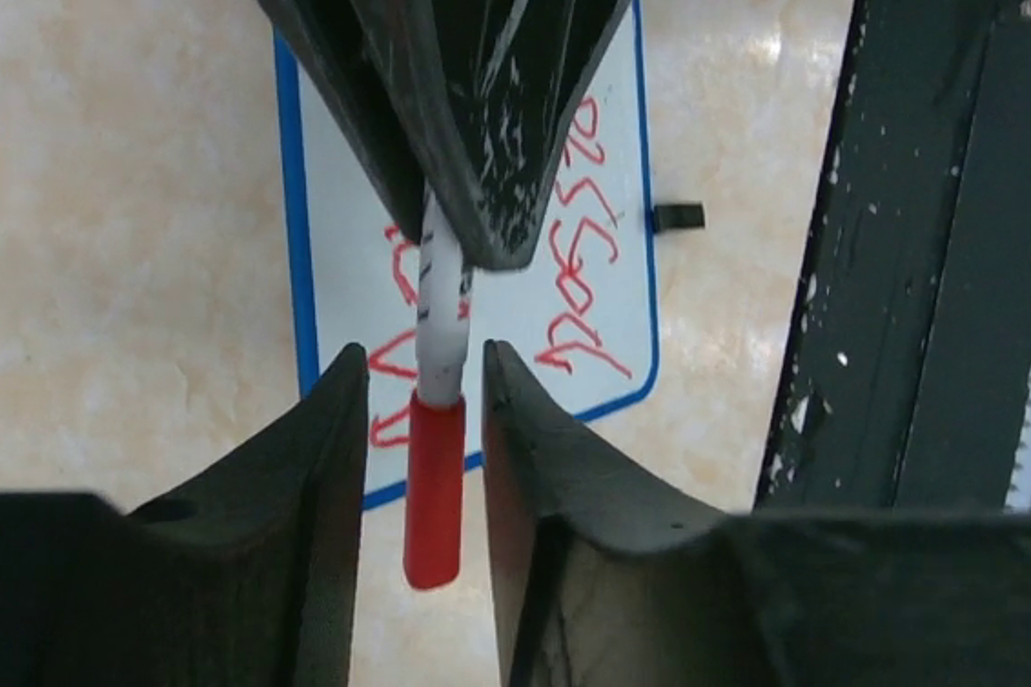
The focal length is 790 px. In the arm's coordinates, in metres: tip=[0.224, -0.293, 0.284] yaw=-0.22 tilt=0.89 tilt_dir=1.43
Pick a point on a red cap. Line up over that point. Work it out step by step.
Red cap: pixel (438, 423)
Spot straight below the gripper: (426, 361)
Offset right in the picture ≈ 0.002 m
Offset up in the picture ≈ -0.012 m
Picture right, in the arm's axes = (cos(yaw), sin(yaw)) = (cos(-0.22), sin(-0.22)) = (0.976, -0.218)
Picture up, in the arm's axes = (-sin(yaw), cos(yaw)) = (0.218, 0.976)
Move = offset right · picture right + offset up · picture up = 0.002 · (0.976, -0.218) + (-0.012) · (0.218, 0.976) = (-0.001, -0.012) m
Target = tip + move = (0.224, -0.293) + (-0.001, -0.012) = (0.223, -0.305) m
Distance to move = √((-0.001)² + (-0.012)²) = 0.012 m
Lined up to begin with (within 0.02 m)? 0.012 < 0.02, so yes
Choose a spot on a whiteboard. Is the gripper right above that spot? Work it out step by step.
Whiteboard: pixel (571, 308)
Spot straight below the gripper: (426, 361)
Offset right in the picture ≈ 0.043 m
Offset up in the picture ≈ 0.002 m
Picture right, in the arm's axes = (cos(yaw), sin(yaw)) = (cos(-0.22), sin(-0.22)) = (0.976, -0.218)
Picture up, in the arm's axes = (-sin(yaw), cos(yaw)) = (0.218, 0.976)
Move = offset right · picture right + offset up · picture up = 0.043 · (0.976, -0.218) + 0.002 · (0.218, 0.976) = (0.042, -0.007) m
Target = tip + move = (0.224, -0.293) + (0.042, -0.007) = (0.266, -0.300) m
Distance to move = √(0.042² + (-0.007)²) = 0.043 m
Lined up (within 0.02 m)? 0.043 ≥ 0.02, so no
